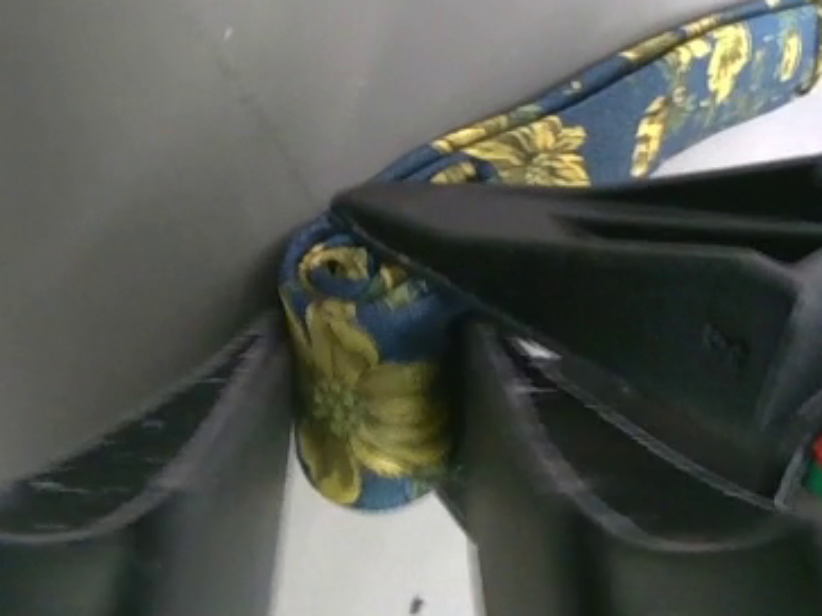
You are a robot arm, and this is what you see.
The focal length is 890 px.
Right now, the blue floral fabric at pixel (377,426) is two centimetres from the gripper tips.
